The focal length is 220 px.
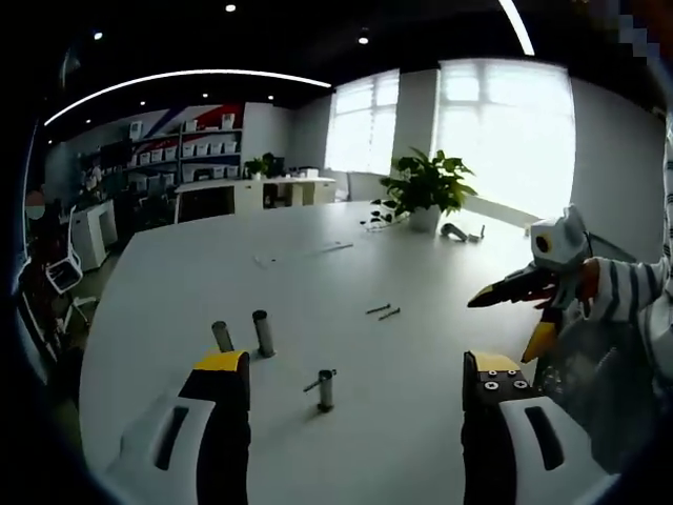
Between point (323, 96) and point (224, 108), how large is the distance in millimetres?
2341

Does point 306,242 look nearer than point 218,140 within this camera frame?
Yes

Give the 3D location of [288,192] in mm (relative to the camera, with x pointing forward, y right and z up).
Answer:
(3699, -1111, 1143)

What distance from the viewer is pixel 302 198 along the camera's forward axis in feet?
11.338

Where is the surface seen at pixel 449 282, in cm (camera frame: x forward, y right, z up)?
(51.0, 24.3, -6.4)

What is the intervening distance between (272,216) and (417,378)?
88.4 cm

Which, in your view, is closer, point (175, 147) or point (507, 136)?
point (507, 136)

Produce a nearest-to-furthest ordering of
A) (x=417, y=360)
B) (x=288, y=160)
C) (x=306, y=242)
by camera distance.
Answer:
(x=417, y=360) → (x=306, y=242) → (x=288, y=160)

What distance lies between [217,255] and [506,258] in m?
1.002

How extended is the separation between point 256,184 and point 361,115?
84.69 inches

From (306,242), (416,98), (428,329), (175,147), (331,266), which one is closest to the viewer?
(428,329)

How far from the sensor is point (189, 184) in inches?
96.75

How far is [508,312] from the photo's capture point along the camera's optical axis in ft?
1.293

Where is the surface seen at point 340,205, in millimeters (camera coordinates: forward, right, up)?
(1257, -65, 294)

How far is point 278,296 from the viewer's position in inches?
15.72

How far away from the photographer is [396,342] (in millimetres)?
316

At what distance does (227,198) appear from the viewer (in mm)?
2769

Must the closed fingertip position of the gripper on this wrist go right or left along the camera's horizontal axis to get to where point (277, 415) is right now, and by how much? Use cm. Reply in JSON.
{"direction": "left", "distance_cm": 8.4}

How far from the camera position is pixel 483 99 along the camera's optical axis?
1.748 meters

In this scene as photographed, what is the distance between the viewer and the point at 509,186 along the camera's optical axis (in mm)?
1860

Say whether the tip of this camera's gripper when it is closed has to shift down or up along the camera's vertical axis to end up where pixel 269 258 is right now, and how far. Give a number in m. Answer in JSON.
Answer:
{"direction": "up", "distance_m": 0.054}

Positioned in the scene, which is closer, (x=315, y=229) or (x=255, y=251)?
(x=255, y=251)

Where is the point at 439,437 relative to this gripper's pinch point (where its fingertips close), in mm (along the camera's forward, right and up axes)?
(53, 92, -139)

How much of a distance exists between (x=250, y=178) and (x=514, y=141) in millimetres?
3563

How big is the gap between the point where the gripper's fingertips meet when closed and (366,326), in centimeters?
23.9

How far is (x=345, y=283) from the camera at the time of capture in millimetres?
468

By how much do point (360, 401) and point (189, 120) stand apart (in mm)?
5769
